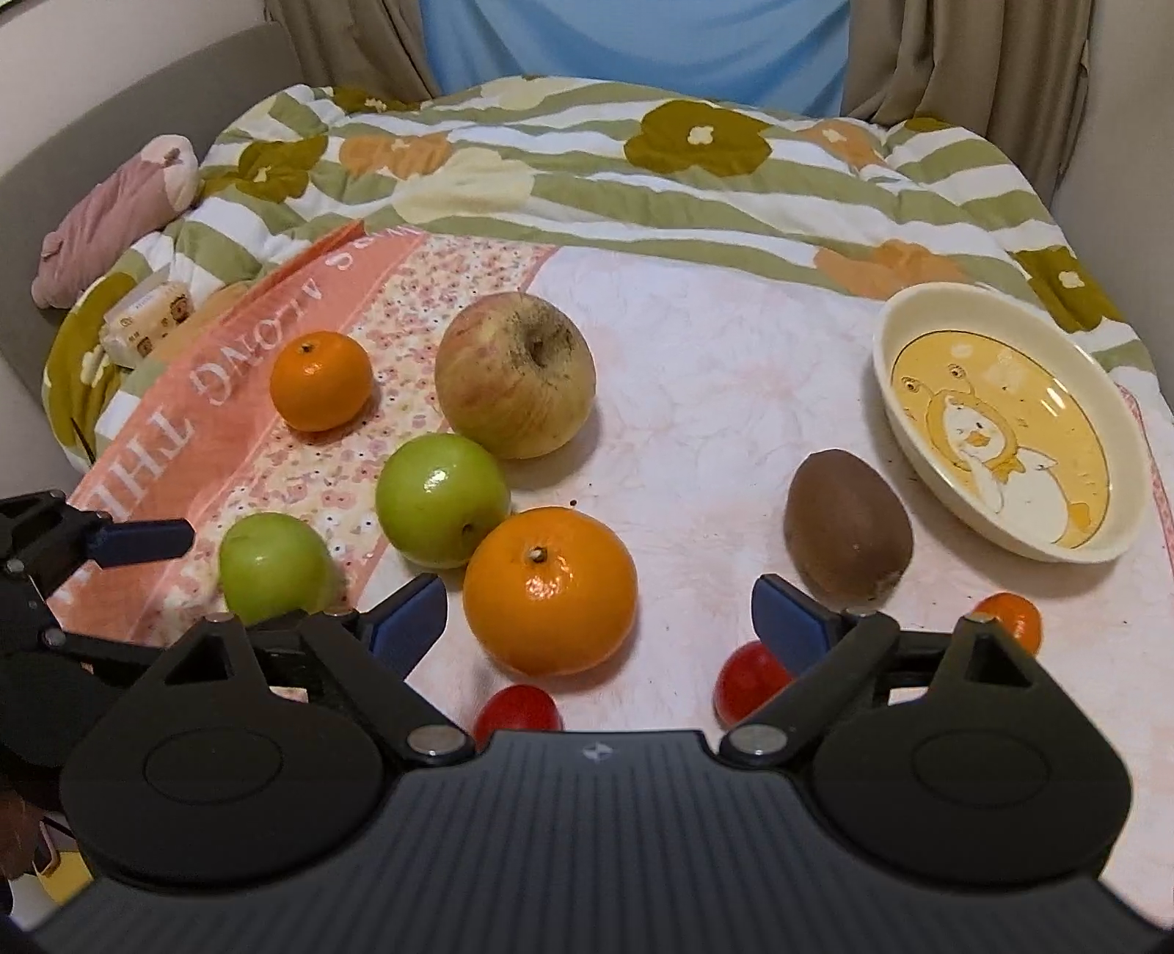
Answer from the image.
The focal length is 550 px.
Looking at this photo, what's the depth of the large yellow-red apple?
Options: 8 inches | 5 inches | 3 inches | 14 inches
8 inches
For the big orange, is its width over 1.9 inches?
Options: No | Yes
Yes
In this image, which is closer: the flowered quilt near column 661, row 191 or the small orange tomato?
Options: the small orange tomato | the flowered quilt
the small orange tomato
closer one? the brown kiwi / the pink cloth
Options: the pink cloth | the brown kiwi
the brown kiwi
